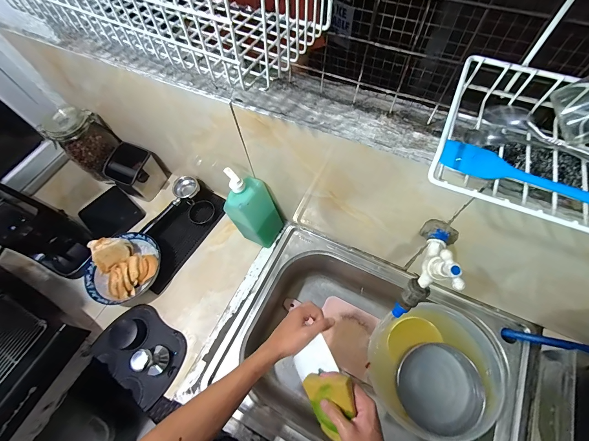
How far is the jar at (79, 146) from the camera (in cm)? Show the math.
Endpoints: (41, 122), (113, 183)
True size ≈ 26.7 cm
Apparent size = √((113 − 41)² + (183 − 122)²) = 94 px
Focal length ≈ 280 px
Depth = focal length × true size / apparent size = 280 × 26.7 / 94 = 79.5 cm
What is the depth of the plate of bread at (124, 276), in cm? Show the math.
Endpoints: (85, 269), (159, 268)
True size ≈ 17.7 cm
Apparent size = √((159 − 85)² + (269 − 268)²) = 74 px
Depth = focal length × true size / apparent size = 280 × 17.7 / 74 = 67.0 cm
